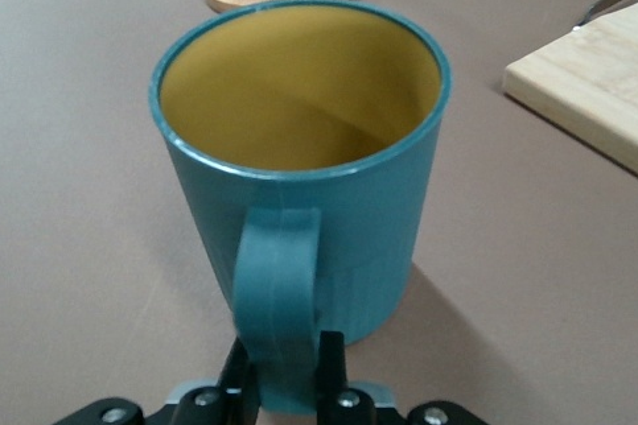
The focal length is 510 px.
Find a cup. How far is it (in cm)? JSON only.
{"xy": [297, 108], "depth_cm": 19.1}
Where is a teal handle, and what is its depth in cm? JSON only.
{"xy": [280, 238], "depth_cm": 11.6}
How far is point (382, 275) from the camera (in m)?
0.16
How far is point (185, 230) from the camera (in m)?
0.24
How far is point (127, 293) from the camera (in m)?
0.22
